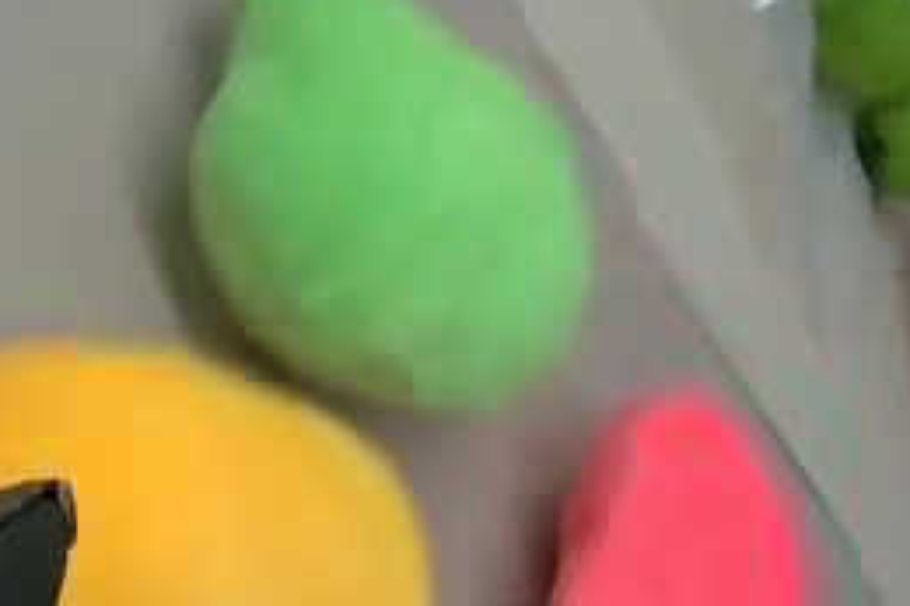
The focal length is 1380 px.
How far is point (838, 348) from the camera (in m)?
0.57
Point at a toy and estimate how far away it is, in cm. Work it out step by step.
Location: (393, 225)
Edges: (338, 386), (450, 33)
Span in pixels = sqrt((450 - 338)^2 + (386 - 33)^2) = 370 px
Real span ≈ 6.8 cm
Distance = focal length * real span / span in pixels = 1380 * 6.8 / 370 = 25.4 cm
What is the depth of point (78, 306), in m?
0.22
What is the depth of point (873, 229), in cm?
65.9
